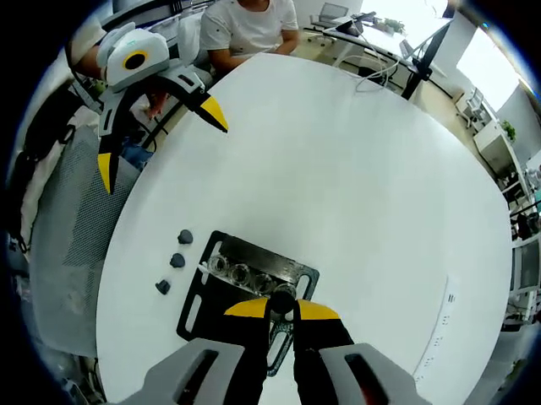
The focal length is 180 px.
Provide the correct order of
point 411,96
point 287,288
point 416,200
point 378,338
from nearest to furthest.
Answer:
1. point 287,288
2. point 378,338
3. point 416,200
4. point 411,96

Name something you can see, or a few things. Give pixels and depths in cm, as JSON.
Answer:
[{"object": "dark rubber stopper", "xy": [283, 305], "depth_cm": 11.3}]

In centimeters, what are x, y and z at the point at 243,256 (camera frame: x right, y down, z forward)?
(-3.3, 4.1, 16.4)

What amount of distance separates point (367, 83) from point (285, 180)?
0.402 m

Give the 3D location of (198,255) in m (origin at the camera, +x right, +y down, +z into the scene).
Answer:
(-0.100, 0.052, 0.203)

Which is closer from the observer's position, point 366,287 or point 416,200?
point 366,287

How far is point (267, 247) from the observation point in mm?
210

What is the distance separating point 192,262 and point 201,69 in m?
0.962

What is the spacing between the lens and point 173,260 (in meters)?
0.186

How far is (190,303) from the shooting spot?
180 mm

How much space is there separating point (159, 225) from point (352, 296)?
10.89 inches

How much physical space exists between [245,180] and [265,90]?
22.0cm

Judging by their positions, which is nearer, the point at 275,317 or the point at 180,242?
the point at 275,317

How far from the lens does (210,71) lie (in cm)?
63.4

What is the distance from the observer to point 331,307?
0.189m

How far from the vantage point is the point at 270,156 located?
9.83 inches

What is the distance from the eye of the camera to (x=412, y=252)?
8.29 inches

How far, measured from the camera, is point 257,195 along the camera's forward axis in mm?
230
